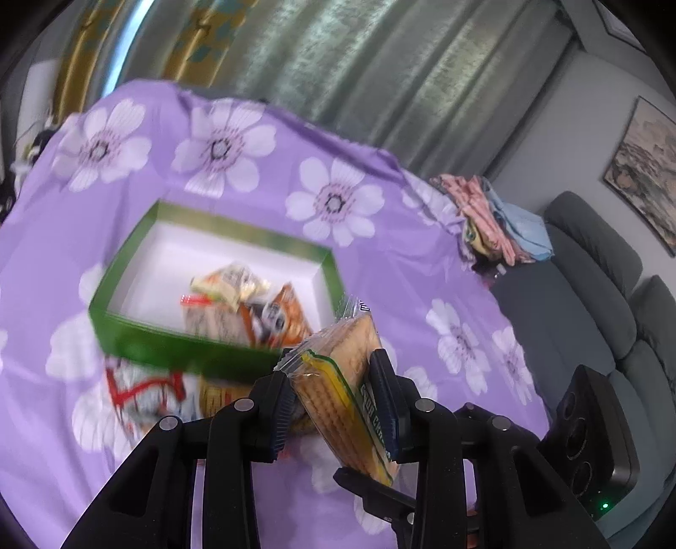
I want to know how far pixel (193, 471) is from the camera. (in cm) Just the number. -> 6
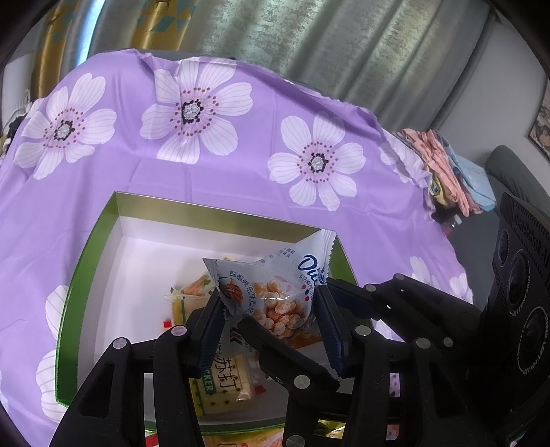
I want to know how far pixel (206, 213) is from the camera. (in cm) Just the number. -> 21
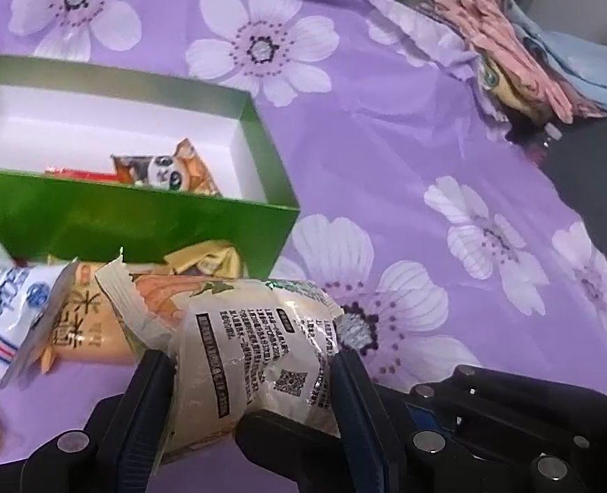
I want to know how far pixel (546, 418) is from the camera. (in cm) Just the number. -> 13
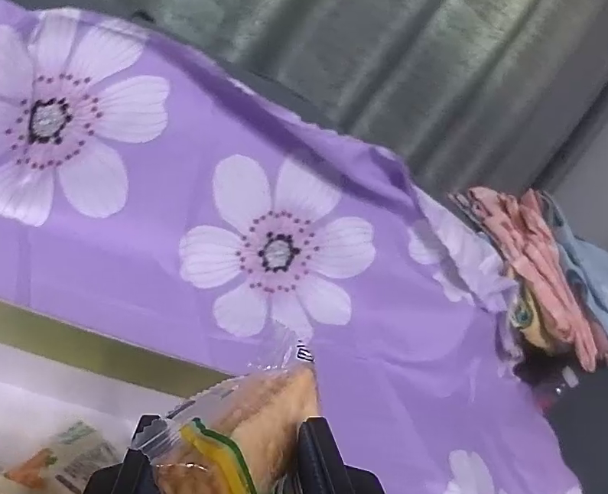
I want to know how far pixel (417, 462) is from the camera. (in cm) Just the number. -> 46
